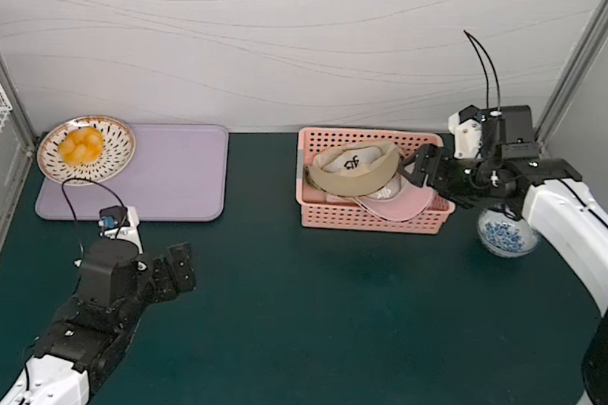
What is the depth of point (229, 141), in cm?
121.4
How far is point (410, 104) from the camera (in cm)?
123.6
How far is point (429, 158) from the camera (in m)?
0.829
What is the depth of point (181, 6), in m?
1.024
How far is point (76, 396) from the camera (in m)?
0.553
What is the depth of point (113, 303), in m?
0.630
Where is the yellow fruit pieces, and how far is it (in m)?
(84, 145), 1.160 m
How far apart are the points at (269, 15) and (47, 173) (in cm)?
55.2
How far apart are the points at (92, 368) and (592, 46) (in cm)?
106.8
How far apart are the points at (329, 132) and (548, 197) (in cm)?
58.2
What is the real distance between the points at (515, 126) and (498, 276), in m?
0.423
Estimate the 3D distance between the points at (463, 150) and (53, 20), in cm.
77.6
